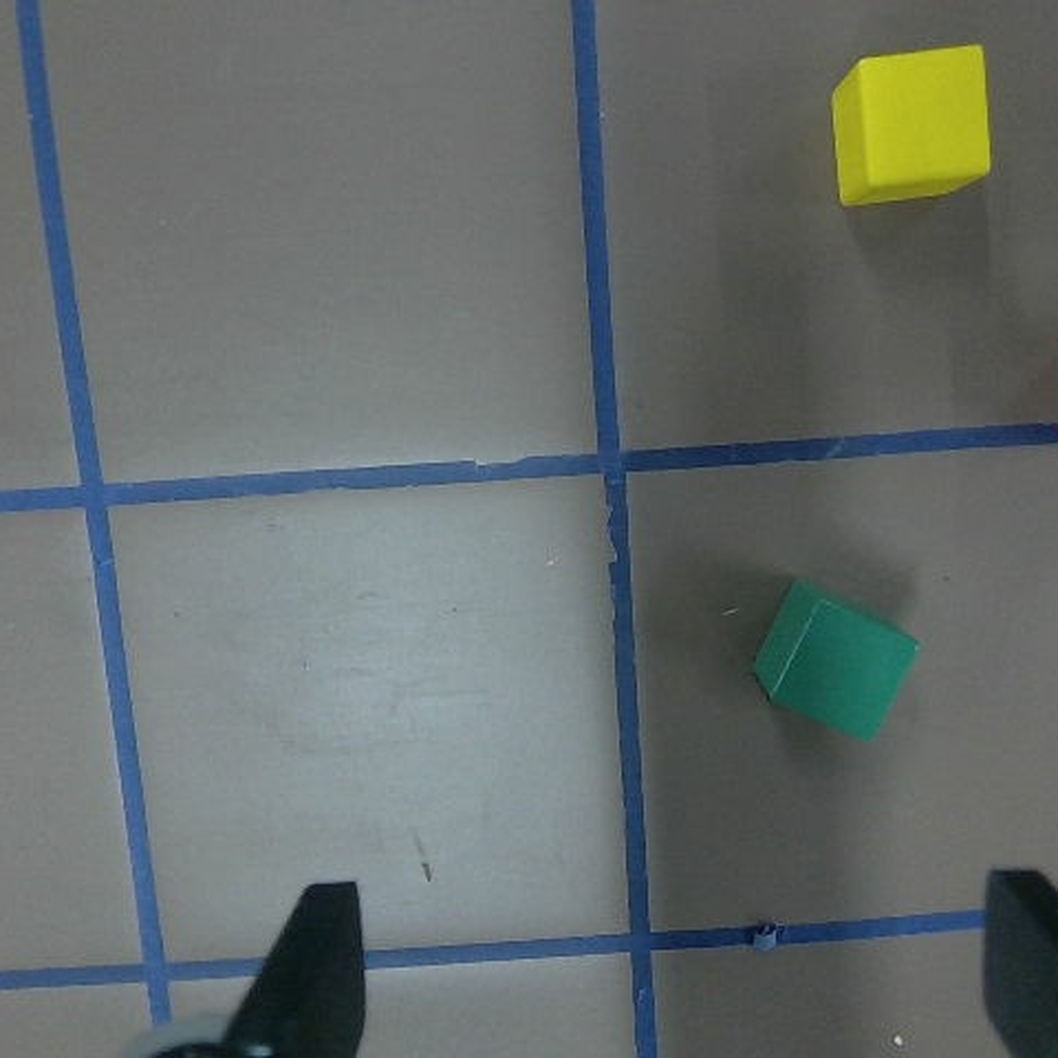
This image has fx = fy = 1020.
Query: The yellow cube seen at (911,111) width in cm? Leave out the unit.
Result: 6.0
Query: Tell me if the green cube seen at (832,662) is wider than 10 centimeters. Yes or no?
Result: No.
